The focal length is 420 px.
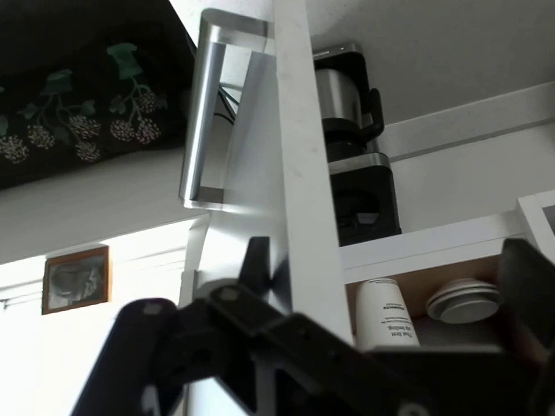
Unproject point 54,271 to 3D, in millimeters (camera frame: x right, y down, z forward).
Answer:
(-598, 172, 1184)

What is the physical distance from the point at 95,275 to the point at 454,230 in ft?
3.111

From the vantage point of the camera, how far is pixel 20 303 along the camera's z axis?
4.414 feet

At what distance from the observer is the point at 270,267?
152 mm

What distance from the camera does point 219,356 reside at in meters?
0.117

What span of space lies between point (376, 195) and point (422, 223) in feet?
0.797

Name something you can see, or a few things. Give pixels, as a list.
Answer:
- metal handle [201,115]

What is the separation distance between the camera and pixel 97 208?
1.272 metres

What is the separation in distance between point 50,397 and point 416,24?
4.098 ft

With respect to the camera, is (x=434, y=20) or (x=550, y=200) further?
(x=434, y=20)

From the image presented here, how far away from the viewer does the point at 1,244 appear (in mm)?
1315

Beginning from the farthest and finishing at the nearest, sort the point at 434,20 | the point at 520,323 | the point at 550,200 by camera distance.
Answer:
the point at 434,20
the point at 520,323
the point at 550,200

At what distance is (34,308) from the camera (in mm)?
1307

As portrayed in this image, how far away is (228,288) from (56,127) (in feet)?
4.301

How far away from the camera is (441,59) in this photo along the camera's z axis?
88.4 cm

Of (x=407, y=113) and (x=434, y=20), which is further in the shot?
(x=407, y=113)

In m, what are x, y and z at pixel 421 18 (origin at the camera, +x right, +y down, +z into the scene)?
(0.280, -0.367, 0.807)

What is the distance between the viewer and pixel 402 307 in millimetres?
462
